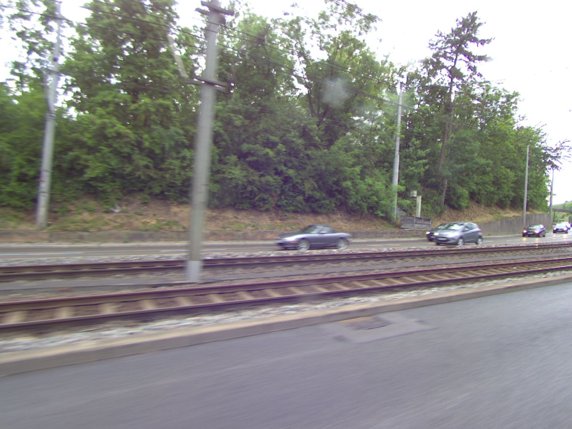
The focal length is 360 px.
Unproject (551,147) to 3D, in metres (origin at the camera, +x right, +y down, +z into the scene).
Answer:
(39.22, -9.48, 53.51)

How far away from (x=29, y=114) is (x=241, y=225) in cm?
1193

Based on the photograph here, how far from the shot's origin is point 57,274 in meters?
8.13

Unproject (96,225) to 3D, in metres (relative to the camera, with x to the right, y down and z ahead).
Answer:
(-9.43, 0.50, 17.65)

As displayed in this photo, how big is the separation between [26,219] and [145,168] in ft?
20.0

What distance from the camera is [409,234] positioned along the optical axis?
1146 inches

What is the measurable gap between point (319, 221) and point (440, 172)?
14498 mm

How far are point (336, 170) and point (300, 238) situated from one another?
981 cm

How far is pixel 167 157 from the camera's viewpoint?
65.7 ft

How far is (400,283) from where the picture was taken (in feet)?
27.5

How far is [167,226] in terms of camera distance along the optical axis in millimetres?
19314

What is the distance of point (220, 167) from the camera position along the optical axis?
869 inches

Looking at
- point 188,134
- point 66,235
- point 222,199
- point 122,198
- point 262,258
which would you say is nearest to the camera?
point 262,258

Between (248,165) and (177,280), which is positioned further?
(248,165)

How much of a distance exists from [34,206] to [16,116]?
4.33 metres

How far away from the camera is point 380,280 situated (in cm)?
945

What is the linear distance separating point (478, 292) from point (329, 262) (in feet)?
15.8

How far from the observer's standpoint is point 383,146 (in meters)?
35.0

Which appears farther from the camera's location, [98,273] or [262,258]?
[262,258]

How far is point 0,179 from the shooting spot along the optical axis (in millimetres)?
16944

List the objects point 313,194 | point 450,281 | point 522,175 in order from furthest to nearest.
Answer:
point 522,175 > point 313,194 > point 450,281

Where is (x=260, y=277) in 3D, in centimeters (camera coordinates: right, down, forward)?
(-65, 151, 893)
